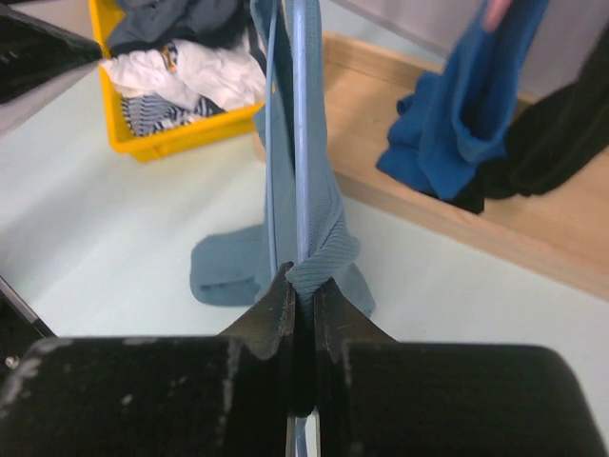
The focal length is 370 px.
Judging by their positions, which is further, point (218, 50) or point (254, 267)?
point (218, 50)

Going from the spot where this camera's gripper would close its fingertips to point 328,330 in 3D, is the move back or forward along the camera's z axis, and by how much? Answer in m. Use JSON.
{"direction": "back", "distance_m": 0.066}

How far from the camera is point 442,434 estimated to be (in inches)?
1.16

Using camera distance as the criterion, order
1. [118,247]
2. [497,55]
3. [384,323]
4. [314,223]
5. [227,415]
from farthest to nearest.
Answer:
[118,247] → [384,323] → [497,55] → [314,223] → [227,415]

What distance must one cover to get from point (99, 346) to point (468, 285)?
0.498 meters

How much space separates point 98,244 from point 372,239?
37.8 centimetres

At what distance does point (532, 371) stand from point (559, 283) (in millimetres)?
536

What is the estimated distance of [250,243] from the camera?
0.493 m

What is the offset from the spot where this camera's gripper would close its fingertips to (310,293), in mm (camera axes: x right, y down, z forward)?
(2, 2, -38)

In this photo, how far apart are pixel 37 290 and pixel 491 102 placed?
0.573 meters

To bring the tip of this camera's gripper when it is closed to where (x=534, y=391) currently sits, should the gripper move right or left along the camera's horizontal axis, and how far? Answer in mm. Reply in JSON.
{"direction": "right", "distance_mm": 20}

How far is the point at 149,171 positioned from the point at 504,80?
18.81 inches

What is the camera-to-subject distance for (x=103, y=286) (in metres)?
0.488

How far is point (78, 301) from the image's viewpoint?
481 millimetres

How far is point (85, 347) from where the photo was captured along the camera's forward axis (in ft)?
0.113

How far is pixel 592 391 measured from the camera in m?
0.421

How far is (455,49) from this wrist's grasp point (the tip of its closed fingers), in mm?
250

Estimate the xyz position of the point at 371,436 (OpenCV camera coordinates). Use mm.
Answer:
(5, 16, 30)

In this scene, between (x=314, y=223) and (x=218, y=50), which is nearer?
(x=314, y=223)

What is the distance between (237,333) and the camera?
0.081 meters

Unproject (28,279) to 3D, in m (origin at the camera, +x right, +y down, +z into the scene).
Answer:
(-0.378, 0.065, 0.495)

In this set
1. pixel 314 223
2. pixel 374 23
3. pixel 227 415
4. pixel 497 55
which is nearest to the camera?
pixel 227 415

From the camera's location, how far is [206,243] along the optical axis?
50.7cm

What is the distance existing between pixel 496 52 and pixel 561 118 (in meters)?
0.098

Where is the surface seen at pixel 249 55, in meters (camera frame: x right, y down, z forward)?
(-0.088, -0.260, 0.549)

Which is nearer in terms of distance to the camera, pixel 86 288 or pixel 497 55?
pixel 497 55

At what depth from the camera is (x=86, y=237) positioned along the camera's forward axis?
0.517 meters
